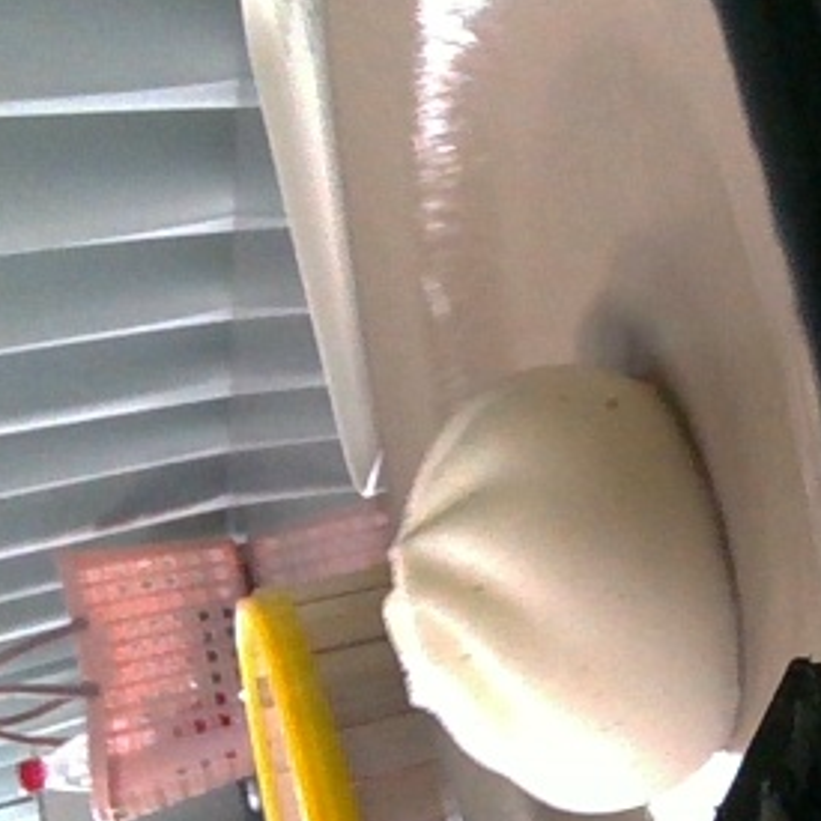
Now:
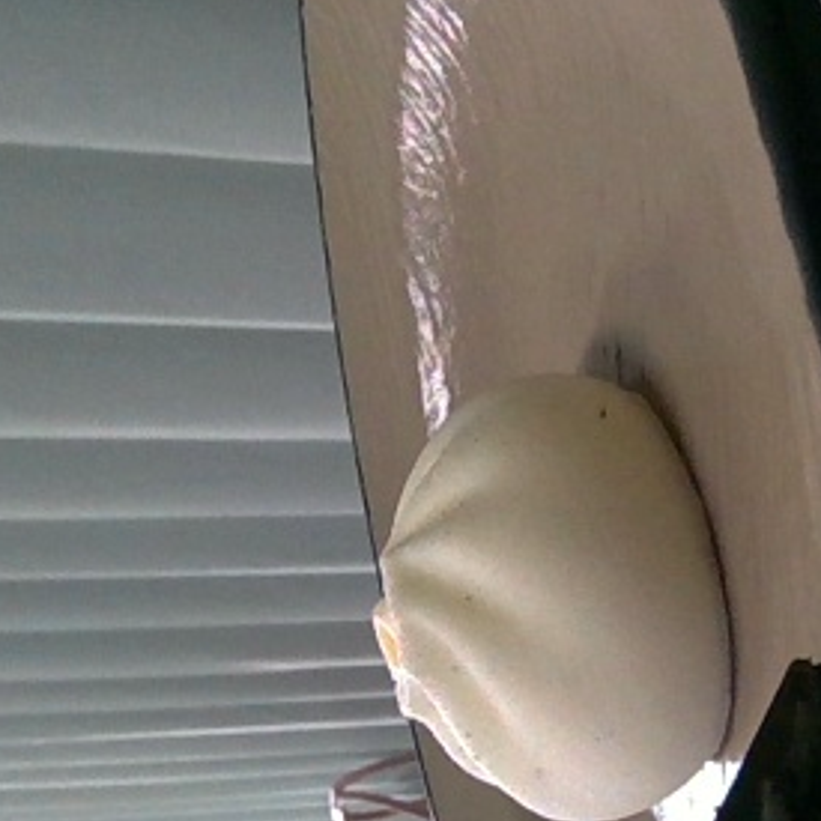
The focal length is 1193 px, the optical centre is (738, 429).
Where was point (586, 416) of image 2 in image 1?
moved
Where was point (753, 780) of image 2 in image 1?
on the gripper
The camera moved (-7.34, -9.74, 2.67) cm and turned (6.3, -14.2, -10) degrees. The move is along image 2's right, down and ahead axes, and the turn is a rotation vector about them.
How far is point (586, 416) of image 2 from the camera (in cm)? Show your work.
Match in image 1: it moved, so can't triangulate
Depth by eye ~ 15.2 cm
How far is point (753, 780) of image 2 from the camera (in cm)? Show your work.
Match in image 1: it moves with the camera, so can't triangulate
Depth by eye ~ 8.0 cm
